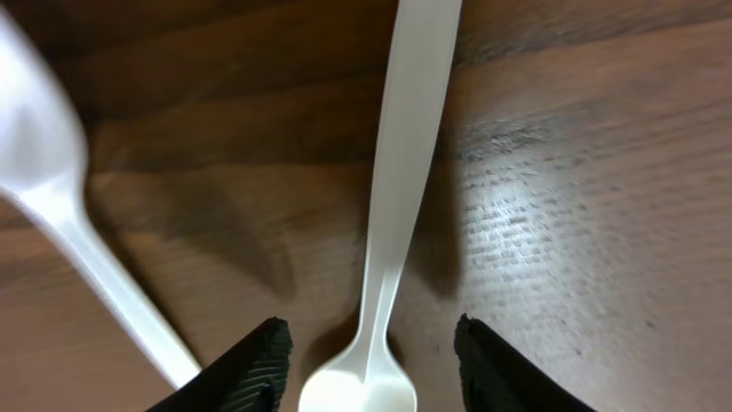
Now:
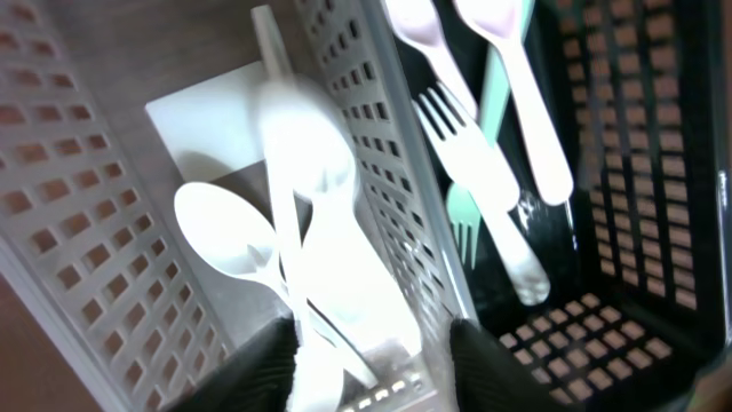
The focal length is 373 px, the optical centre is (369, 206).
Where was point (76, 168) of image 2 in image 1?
out of view
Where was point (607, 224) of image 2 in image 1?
out of view
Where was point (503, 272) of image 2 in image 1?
out of view
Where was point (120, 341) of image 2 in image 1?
out of view
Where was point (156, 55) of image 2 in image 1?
out of view
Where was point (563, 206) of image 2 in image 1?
out of view
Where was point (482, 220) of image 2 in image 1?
out of view
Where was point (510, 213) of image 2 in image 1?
out of view
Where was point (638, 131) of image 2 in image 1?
out of view
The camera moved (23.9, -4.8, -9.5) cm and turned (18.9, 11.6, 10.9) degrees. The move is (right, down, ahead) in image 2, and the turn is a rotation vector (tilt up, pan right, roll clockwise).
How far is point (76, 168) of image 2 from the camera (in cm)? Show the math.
In image 1: out of view, so can't triangulate
Estimated depth ≈ 14.5 cm
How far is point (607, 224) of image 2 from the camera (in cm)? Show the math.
In image 1: out of view, so can't triangulate
Estimated depth ≈ 21.7 cm
